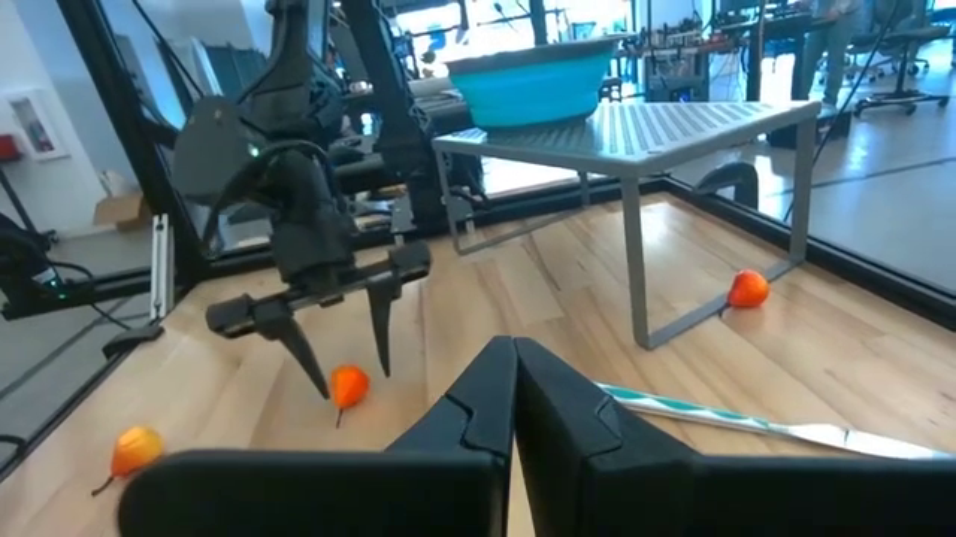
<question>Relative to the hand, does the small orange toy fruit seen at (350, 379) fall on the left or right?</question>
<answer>left</answer>
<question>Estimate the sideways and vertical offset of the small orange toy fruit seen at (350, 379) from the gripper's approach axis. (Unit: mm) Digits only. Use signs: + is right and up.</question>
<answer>(-108, -159)</answer>
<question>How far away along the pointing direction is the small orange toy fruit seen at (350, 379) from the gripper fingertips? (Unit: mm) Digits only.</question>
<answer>232</answer>
